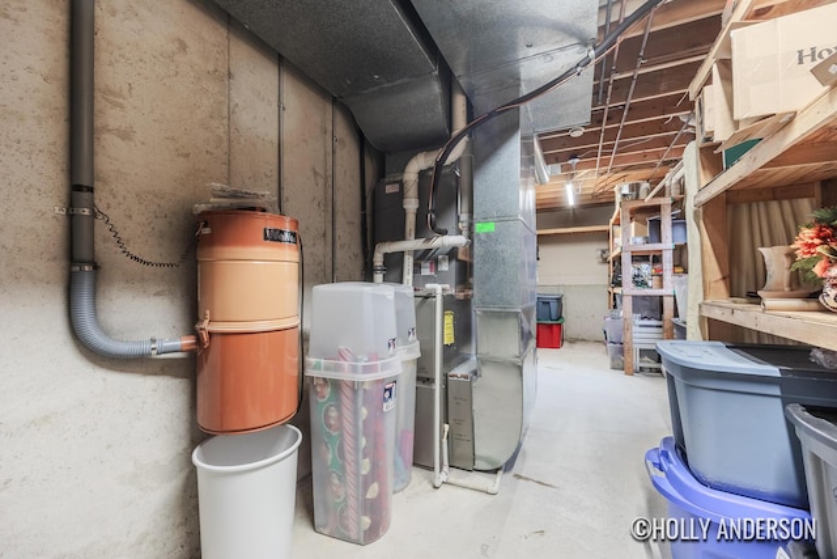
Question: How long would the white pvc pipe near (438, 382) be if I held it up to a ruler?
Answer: 0.99 m

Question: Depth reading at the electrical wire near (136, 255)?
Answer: 1.39 m

